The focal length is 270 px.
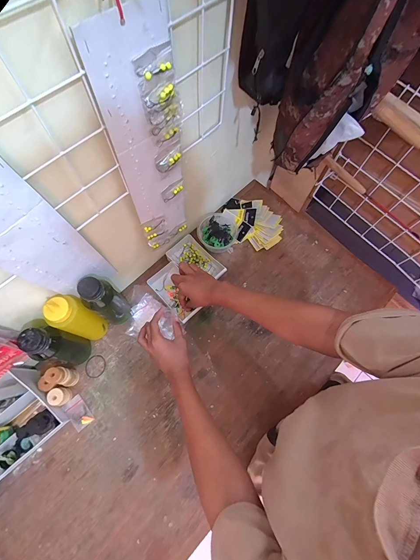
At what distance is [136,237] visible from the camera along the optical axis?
1.773 feet

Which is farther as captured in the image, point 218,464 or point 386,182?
point 386,182

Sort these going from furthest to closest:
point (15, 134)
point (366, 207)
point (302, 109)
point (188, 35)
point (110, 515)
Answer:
point (366, 207)
point (110, 515)
point (302, 109)
point (188, 35)
point (15, 134)

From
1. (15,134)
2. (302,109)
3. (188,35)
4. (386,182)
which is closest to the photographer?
(15,134)

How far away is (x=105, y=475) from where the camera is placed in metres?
0.53

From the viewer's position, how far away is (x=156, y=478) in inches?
20.74

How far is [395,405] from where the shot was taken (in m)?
0.26

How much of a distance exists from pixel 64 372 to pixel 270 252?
548 mm

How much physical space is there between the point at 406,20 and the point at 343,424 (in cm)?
49.8

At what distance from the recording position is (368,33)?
311 mm

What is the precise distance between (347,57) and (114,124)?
0.30 metres

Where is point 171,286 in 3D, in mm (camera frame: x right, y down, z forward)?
(-97, 18, 671)

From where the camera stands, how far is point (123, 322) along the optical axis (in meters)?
0.63

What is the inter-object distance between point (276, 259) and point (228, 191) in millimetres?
223

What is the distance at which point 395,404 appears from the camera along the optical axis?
26.0cm

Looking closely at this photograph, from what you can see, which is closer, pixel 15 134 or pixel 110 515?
pixel 15 134

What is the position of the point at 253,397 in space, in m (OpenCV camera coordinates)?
(0.098, 0.267, 0.598)

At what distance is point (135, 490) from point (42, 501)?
17.8 cm

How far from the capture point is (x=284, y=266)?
2.282 ft

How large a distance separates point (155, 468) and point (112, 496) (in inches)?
3.67

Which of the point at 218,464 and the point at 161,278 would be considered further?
the point at 161,278

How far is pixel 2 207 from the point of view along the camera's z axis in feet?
0.93

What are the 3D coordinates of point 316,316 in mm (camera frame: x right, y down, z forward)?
(163, 56, 404)
